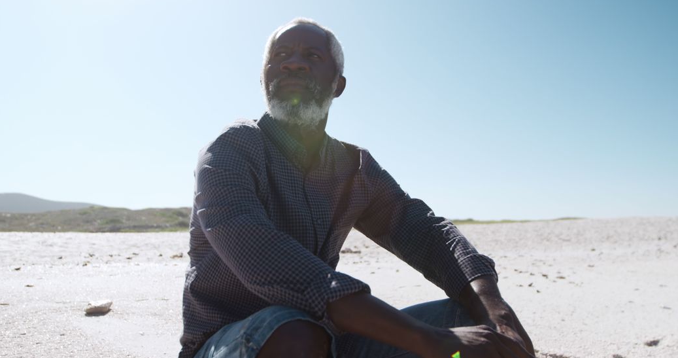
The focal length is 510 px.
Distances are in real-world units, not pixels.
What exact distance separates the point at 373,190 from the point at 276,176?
598mm

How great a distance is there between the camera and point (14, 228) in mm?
15194

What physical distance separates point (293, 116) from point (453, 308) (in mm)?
1092

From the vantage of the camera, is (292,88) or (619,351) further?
(619,351)

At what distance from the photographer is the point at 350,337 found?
2.09 meters

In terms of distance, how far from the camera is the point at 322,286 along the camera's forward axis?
1.49 metres

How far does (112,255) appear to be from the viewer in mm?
8677

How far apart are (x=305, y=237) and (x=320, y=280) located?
53 centimetres

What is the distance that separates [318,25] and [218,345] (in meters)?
1.64

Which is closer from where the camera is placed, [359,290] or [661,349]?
[359,290]

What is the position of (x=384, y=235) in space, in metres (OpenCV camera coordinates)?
(0.23, 0.28, 2.52)

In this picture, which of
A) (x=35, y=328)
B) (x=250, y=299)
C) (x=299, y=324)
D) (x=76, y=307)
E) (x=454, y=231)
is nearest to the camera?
(x=299, y=324)

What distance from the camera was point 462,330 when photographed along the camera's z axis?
5.07 feet

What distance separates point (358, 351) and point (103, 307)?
2.79 meters

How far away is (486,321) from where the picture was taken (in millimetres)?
1918

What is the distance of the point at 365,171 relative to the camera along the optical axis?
2423mm

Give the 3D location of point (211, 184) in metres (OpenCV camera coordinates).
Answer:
(-0.44, 0.02, 1.76)

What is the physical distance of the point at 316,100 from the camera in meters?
2.42

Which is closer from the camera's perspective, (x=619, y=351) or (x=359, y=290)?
(x=359, y=290)

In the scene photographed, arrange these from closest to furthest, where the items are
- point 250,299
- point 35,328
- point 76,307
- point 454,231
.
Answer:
point 250,299 → point 454,231 → point 35,328 → point 76,307

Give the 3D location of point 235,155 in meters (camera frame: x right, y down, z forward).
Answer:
(-0.38, -0.09, 1.86)

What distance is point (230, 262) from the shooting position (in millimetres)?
1606

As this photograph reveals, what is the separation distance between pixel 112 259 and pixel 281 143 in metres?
7.02
